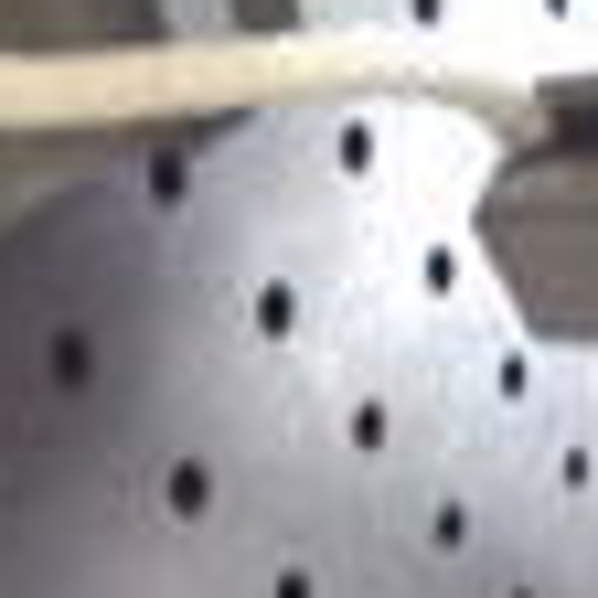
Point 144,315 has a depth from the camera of 15.7 cm.
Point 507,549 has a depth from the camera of 20.6 cm.
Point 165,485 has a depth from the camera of 16.1 cm.
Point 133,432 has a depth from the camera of 15.8 cm.
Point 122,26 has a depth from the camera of 13.6 cm.
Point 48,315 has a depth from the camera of 14.9 cm.
